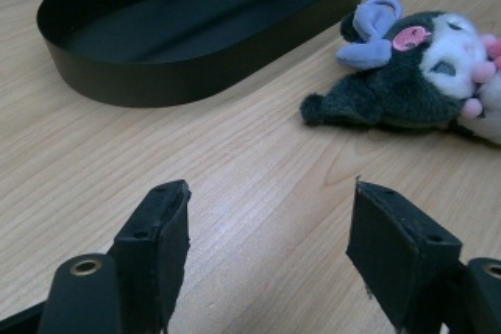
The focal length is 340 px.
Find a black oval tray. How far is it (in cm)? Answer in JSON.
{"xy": [149, 52], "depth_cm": 24.6}
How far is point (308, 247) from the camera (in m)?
0.153
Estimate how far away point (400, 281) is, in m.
0.075
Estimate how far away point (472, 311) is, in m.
0.060
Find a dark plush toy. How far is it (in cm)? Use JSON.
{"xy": [411, 94], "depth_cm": 17.5}
